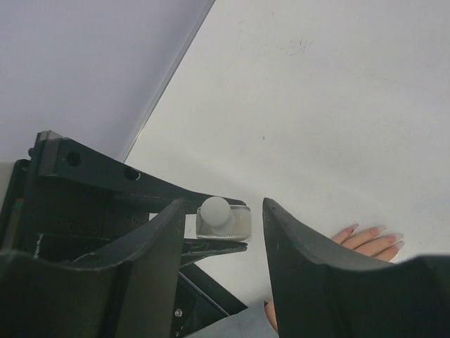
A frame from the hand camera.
<question>Need depth of the small translucent whitish bottle from the camera. I need it in cm.</question>
<answer>16 cm</answer>
<question>Check whether the width of the small translucent whitish bottle is under 5 cm. True or false?</question>
<answer>True</answer>
<question>how long is the small translucent whitish bottle
I need it in cm.</question>
<answer>3 cm</answer>
